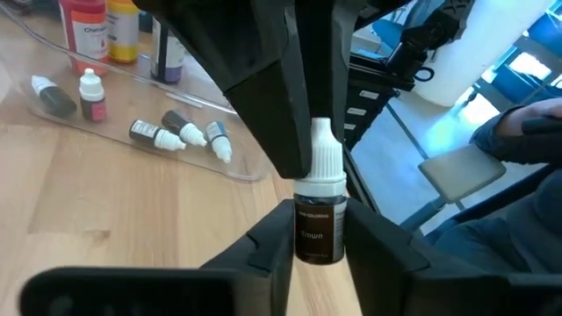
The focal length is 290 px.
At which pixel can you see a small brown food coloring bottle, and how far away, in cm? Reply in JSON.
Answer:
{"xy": [318, 230], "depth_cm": 9.2}

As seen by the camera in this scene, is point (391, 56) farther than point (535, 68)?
No

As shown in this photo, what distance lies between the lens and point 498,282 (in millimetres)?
34

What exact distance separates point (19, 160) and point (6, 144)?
0.019m

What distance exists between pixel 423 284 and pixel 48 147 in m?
0.283

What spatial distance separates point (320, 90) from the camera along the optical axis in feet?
0.334

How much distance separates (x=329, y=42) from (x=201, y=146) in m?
0.220

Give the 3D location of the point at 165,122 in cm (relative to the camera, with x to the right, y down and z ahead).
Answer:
(-12.1, -4.0, 29.1)

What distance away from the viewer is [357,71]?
0.517 meters

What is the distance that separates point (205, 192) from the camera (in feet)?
0.852

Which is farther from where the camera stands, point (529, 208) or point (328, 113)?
point (529, 208)

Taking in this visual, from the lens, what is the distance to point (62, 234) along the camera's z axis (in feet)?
0.631

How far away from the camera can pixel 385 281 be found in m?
0.064

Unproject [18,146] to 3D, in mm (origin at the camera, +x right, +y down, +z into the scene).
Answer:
(-208, -12, 220)

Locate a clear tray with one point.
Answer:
(150, 96)

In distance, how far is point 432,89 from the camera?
2.570 metres

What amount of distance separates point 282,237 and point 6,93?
309mm

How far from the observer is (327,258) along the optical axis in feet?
0.304

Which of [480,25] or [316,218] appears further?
[480,25]
